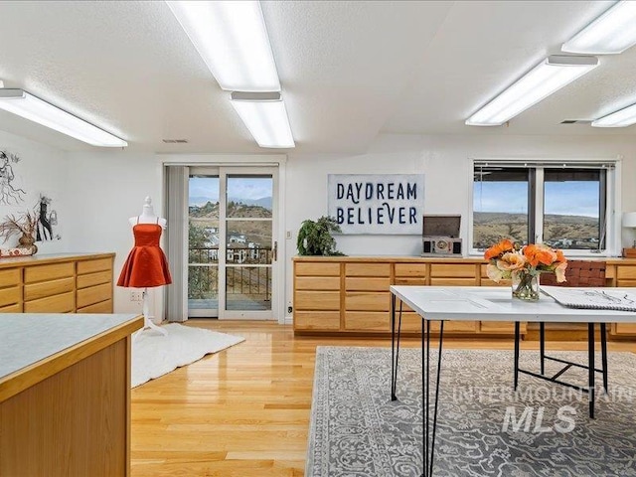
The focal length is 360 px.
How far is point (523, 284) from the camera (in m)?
2.158
